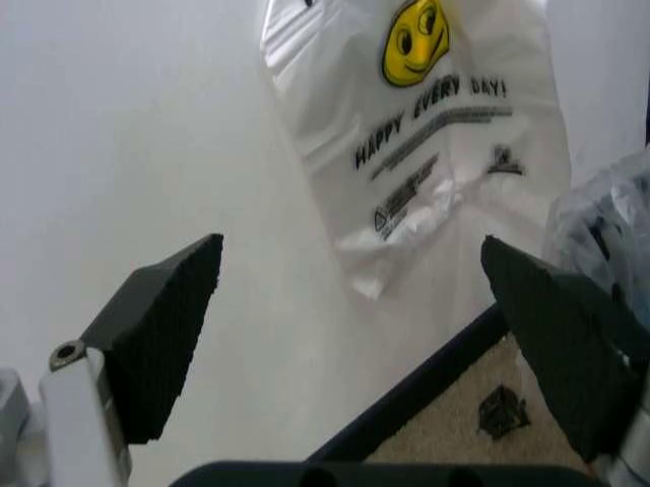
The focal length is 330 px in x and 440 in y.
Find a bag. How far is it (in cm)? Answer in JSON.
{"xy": [418, 103], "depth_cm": 37.6}
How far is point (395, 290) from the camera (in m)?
0.427
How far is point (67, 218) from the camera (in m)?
0.272
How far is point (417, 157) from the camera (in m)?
0.398
